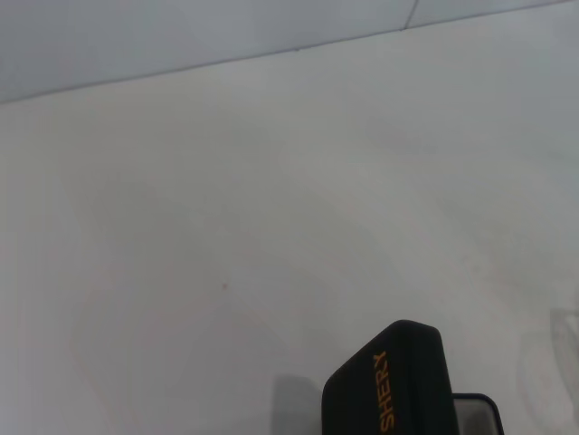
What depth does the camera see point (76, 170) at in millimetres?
~392 mm

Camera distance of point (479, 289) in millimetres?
~394 mm

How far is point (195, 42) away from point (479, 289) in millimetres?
~278 mm

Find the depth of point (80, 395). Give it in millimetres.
~316 mm

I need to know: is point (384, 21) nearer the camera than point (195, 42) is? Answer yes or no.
no

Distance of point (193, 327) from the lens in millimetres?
~347 mm

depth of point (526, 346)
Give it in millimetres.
~378 mm

